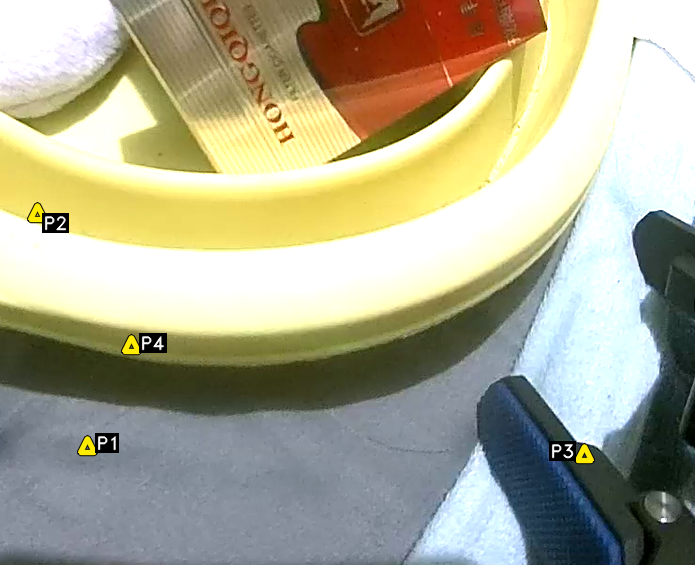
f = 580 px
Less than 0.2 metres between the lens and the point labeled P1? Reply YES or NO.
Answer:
YES.
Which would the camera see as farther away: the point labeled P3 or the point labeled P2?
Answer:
The point labeled P2, by depth.
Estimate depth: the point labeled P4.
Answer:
I'd say 0.10 metres.
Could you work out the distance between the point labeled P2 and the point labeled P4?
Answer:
Close to 0.05 metres.
